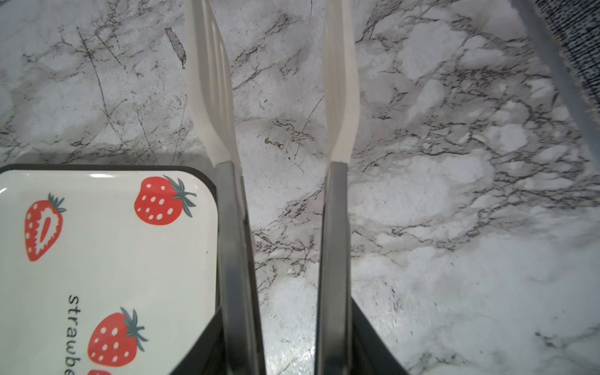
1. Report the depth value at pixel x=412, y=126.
approximately 184 millimetres
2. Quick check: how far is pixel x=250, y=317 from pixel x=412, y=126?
approximately 189 millimetres
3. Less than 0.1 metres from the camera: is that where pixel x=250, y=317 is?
yes
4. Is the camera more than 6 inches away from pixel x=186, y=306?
yes
